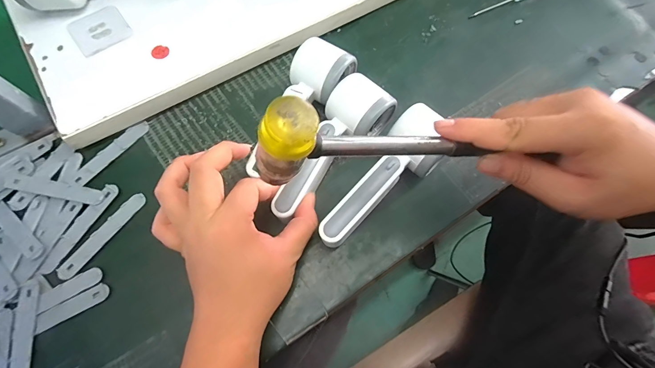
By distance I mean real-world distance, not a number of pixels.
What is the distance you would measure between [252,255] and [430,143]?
0.151 m

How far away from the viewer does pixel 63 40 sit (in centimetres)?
34.7

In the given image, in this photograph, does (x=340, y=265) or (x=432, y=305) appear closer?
(x=340, y=265)

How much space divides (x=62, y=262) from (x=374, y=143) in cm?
31.0

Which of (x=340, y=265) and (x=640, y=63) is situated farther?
(x=640, y=63)

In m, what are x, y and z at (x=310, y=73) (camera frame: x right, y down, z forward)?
(-0.017, -0.115, 0.327)

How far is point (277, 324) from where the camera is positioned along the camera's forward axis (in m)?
0.288

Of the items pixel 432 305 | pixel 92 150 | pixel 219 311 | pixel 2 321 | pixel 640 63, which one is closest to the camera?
pixel 219 311

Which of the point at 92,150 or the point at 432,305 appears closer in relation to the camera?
the point at 92,150

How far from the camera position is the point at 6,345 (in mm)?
273

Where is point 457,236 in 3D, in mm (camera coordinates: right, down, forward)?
(428, 172, 1037)

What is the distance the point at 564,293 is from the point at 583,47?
33.7 centimetres

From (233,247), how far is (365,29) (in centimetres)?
32.0

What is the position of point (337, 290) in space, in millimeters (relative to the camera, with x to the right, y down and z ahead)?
(9, 100, 299)

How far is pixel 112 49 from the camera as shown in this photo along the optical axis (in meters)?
0.345

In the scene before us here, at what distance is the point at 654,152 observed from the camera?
0.189 meters

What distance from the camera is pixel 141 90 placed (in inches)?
13.06

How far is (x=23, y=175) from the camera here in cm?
32.0

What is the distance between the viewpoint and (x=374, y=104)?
0.311m

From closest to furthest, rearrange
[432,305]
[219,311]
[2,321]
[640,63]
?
1. [219,311]
2. [2,321]
3. [640,63]
4. [432,305]

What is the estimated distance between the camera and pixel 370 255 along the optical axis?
1.015ft

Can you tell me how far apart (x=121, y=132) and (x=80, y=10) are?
155 millimetres

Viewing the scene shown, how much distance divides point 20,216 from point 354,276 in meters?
0.326
